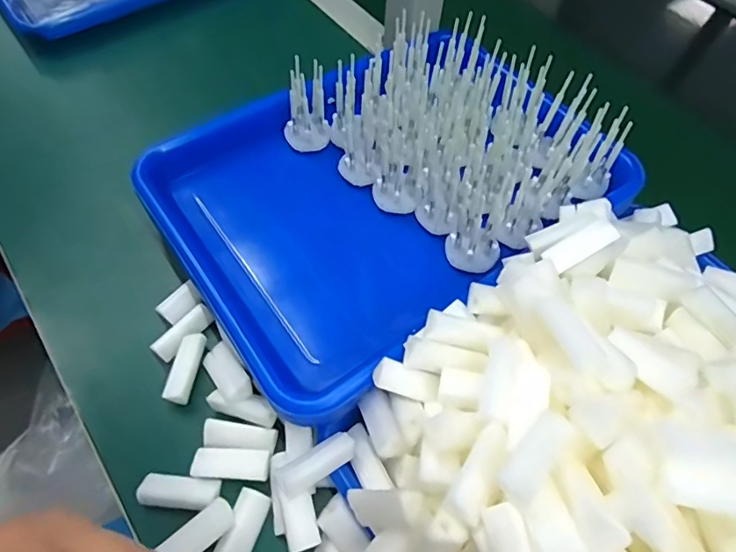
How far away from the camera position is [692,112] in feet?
4.26

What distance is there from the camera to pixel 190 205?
1.292 ft

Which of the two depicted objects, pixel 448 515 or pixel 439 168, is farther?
pixel 439 168

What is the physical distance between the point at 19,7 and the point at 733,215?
1705 millimetres

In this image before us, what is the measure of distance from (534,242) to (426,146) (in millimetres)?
121

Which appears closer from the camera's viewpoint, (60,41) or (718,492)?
(718,492)

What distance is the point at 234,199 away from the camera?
40.8 cm

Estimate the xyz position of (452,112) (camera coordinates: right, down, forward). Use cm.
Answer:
(7.1, -13.7, 42.2)

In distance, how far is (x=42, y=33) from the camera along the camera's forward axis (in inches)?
20.91

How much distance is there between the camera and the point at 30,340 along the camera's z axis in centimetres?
112.5

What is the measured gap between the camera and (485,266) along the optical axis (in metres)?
0.37

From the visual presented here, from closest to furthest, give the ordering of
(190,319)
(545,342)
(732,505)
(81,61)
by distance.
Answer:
1. (732,505)
2. (545,342)
3. (190,319)
4. (81,61)

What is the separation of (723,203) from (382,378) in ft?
5.20

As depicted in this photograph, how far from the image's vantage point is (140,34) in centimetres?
57.0

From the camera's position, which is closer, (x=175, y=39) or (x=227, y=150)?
(x=227, y=150)

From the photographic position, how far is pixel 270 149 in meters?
0.43

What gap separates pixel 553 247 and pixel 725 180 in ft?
4.68

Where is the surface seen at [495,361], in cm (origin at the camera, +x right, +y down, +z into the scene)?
(7.0, 4.6, 27.8)

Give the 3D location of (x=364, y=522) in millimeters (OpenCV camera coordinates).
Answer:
(-2, 135, 283)

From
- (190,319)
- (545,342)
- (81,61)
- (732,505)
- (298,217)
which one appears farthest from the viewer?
(81,61)

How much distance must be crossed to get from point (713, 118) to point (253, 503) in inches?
58.31

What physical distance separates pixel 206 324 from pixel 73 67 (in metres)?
0.36

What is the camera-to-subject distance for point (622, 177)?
15.44 inches
